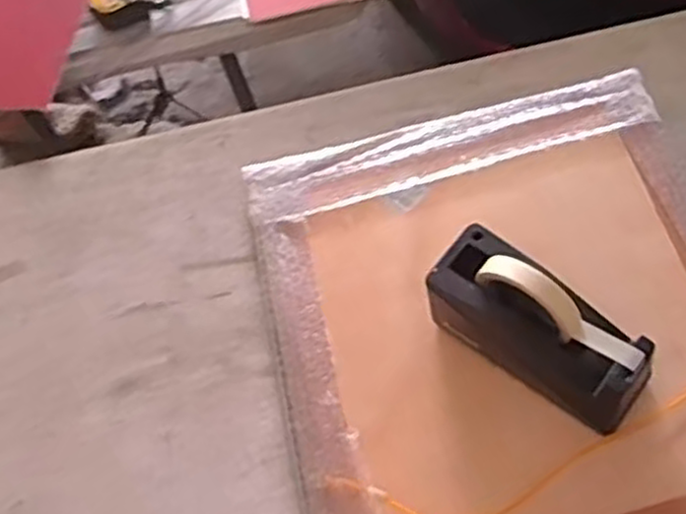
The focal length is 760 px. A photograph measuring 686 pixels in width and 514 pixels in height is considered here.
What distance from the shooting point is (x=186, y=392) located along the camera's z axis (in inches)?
30.88

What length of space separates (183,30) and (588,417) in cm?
72.5

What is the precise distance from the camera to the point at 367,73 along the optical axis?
198.9 centimetres

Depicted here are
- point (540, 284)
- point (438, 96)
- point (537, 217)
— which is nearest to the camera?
point (540, 284)

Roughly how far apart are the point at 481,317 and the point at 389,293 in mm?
133

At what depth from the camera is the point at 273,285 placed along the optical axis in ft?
2.63

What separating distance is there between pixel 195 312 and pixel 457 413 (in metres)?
0.29

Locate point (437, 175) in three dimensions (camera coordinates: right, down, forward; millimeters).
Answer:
(106, -89, 829)

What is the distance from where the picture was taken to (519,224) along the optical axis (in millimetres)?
790

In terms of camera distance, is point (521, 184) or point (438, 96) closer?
point (521, 184)

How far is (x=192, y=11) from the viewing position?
1053mm

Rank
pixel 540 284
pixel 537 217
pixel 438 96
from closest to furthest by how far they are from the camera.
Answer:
pixel 540 284 → pixel 537 217 → pixel 438 96

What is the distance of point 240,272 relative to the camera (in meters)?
0.83

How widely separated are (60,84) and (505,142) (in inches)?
22.45

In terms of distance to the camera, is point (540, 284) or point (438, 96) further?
point (438, 96)

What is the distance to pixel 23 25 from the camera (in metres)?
1.08

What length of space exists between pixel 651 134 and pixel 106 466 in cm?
65.9

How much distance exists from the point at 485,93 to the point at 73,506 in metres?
0.63

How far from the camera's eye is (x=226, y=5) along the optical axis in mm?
1046

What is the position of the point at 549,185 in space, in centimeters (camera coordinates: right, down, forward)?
(22.4, -7.7, 79.6)

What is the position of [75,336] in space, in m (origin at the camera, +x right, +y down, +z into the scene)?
(-0.273, 0.083, 0.835)

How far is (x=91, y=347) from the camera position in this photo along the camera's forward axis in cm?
82.5
